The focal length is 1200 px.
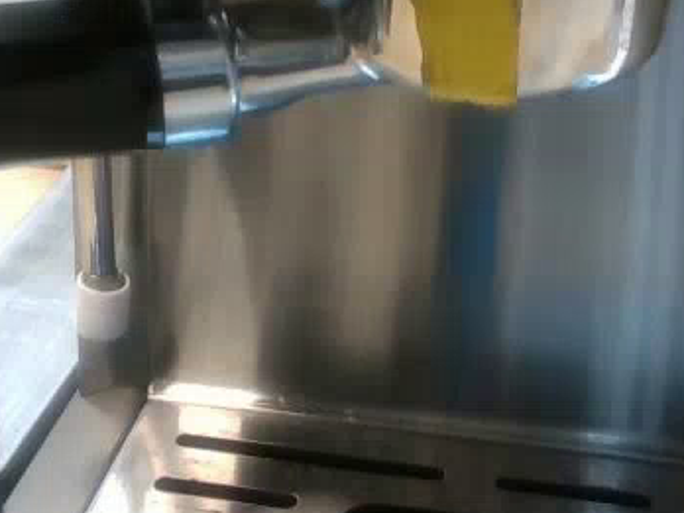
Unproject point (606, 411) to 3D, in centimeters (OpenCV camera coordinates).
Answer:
(6.5, 3.8, 29.2)

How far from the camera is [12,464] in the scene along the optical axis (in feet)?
0.983

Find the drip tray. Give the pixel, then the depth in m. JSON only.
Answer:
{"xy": [309, 427], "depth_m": 0.303}

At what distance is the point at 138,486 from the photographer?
11.21 inches

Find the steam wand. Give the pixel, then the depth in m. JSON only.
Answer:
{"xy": [97, 232], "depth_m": 0.287}

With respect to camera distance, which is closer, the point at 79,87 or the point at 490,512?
the point at 79,87

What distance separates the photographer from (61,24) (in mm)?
188

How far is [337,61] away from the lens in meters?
0.208

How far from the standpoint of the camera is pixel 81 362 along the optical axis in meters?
0.319

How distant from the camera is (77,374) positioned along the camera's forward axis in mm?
332

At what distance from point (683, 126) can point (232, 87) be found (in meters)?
0.109

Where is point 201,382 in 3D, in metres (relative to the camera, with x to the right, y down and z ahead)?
(-0.036, 0.033, 0.313)

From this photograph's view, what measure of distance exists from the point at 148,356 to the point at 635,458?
125 mm

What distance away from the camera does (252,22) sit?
20.2 cm

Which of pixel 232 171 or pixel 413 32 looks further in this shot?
pixel 232 171

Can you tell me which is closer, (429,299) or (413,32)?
(413,32)

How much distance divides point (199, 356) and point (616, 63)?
0.153 meters

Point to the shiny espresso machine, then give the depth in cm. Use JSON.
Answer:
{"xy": [525, 252], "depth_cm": 27.6}

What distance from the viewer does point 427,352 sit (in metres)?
0.295

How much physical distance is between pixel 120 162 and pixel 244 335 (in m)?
0.055
